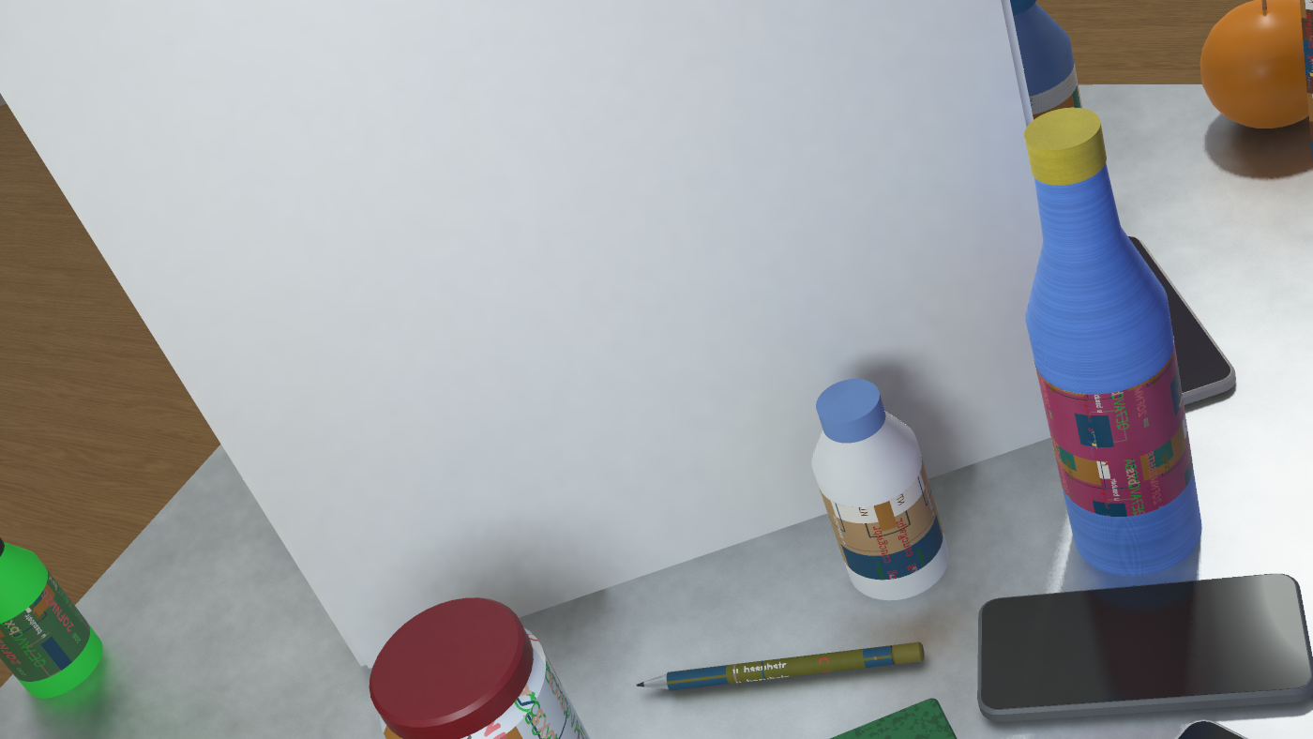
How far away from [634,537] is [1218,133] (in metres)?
0.456

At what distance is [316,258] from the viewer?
0.738 meters

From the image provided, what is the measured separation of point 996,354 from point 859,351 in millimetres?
71

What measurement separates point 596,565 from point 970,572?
7.63 inches

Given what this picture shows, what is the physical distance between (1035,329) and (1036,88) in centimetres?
28.8

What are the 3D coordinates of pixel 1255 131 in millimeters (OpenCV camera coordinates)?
(366, -145, 1012)

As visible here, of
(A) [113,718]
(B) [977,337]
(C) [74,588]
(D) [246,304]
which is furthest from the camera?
(C) [74,588]

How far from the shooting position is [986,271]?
796 millimetres

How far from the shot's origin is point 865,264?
0.784 metres

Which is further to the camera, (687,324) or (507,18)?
(687,324)

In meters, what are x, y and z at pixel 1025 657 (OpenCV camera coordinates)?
(0.167, 0.130, 0.749)

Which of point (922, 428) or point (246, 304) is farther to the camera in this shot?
point (922, 428)

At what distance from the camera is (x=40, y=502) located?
2.568 metres

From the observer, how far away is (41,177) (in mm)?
3529

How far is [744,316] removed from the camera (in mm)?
791

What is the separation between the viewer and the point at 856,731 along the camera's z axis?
0.717 m

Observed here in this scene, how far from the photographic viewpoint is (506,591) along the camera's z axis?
0.870m
